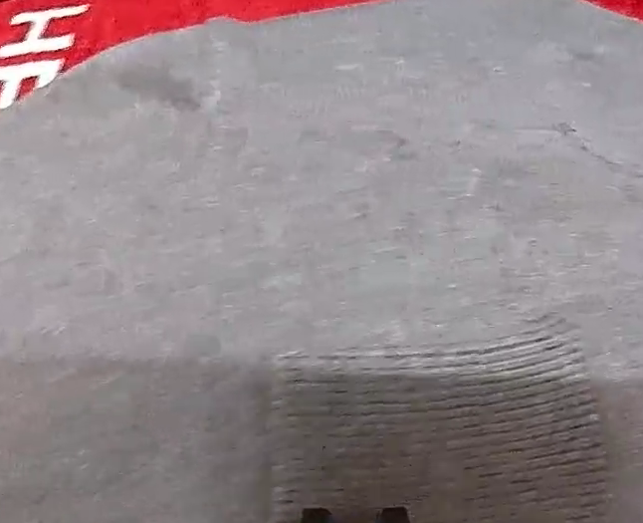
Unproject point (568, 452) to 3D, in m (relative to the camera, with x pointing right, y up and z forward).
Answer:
(0.058, -0.043, 0.129)

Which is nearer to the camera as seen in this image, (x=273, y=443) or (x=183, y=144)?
(x=273, y=443)

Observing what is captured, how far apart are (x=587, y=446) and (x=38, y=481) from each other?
5.11 inches

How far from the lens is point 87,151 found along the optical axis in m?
0.164

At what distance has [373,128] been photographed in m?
0.169

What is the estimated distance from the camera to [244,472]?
0.416 feet

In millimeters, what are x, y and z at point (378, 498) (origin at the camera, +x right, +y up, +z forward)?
(12, -50, 123)

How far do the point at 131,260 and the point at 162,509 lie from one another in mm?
61

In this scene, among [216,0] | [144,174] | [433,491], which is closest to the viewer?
[433,491]

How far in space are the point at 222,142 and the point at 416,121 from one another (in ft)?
0.180

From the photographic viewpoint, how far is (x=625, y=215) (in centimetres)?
16.1

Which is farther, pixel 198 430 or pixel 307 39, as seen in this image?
pixel 307 39

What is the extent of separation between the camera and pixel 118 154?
163 mm

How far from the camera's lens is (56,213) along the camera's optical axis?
154 millimetres

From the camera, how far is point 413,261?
15.0 centimetres

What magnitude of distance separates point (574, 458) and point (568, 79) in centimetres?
12.5

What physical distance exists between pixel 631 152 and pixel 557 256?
0.175ft

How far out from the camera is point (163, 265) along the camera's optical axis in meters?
0.147

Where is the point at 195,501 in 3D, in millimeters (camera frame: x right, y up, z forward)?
(-28, -51, 124)

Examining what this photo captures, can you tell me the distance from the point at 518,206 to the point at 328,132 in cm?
5.5

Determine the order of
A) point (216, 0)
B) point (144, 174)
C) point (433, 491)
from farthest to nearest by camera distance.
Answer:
point (216, 0)
point (144, 174)
point (433, 491)

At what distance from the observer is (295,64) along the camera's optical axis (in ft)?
0.594
